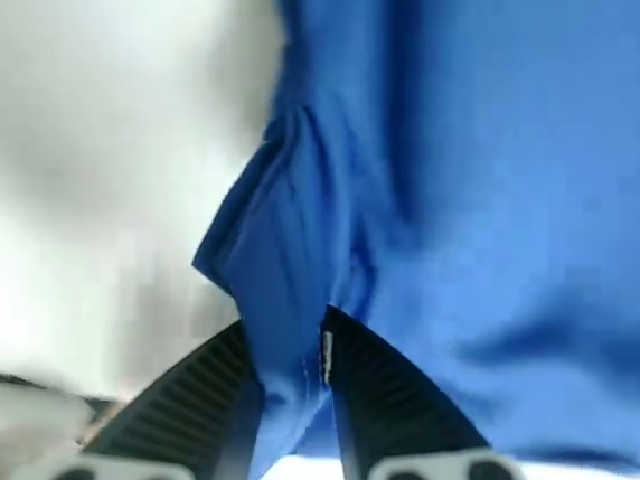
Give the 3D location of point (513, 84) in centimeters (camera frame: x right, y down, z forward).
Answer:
(4.5, -3.6, 11.8)

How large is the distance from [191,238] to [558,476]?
148 millimetres

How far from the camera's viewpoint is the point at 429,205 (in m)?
0.13

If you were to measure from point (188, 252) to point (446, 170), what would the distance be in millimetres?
75

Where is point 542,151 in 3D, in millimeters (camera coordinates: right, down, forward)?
(55, -22, 126)

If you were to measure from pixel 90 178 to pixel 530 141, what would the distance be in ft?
0.37

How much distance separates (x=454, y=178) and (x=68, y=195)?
0.10m

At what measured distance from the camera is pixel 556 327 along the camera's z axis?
148 mm

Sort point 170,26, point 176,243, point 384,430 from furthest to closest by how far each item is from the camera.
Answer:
point 176,243 → point 170,26 → point 384,430

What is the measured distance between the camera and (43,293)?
154 mm

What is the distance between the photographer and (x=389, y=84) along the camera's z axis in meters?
0.12

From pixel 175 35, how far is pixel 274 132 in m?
0.03

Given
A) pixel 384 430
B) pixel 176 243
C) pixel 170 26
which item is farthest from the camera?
pixel 176 243

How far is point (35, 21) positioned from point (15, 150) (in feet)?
0.11

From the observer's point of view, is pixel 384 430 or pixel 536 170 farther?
pixel 536 170

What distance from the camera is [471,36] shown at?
0.11 metres

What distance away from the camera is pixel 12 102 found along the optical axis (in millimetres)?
127

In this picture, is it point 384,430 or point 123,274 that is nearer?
point 384,430

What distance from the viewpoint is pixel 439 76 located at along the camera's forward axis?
0.12m

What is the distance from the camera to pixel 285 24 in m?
0.12

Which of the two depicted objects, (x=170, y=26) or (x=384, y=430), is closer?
(x=384, y=430)

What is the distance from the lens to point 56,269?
15.0 cm

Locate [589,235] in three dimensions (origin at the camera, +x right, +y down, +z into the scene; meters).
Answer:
(0.073, -0.001, 0.136)
